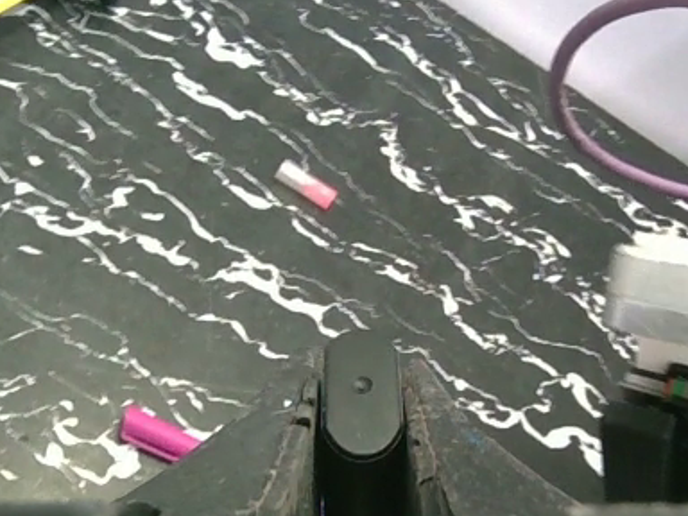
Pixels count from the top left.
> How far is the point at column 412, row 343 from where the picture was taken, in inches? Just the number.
18.0
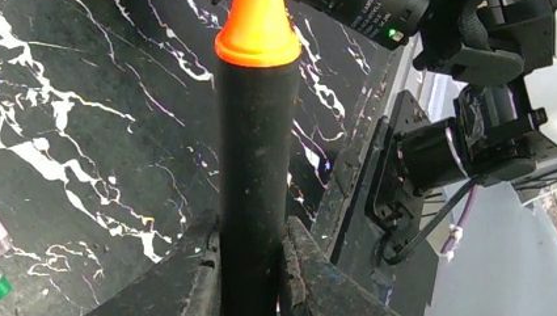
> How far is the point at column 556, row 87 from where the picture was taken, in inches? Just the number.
17.9
